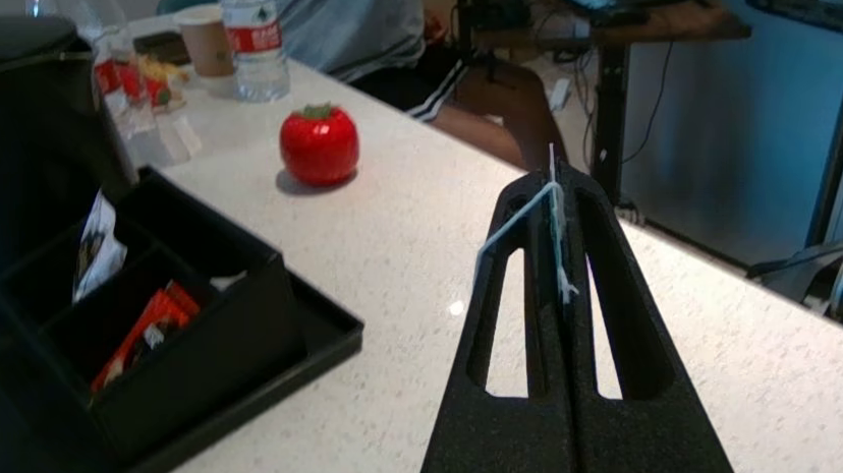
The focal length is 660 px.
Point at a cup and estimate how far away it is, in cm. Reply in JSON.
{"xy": [197, 20], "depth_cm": 85.5}
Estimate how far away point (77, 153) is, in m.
0.463
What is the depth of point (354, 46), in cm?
131.7
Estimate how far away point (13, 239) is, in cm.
45.8
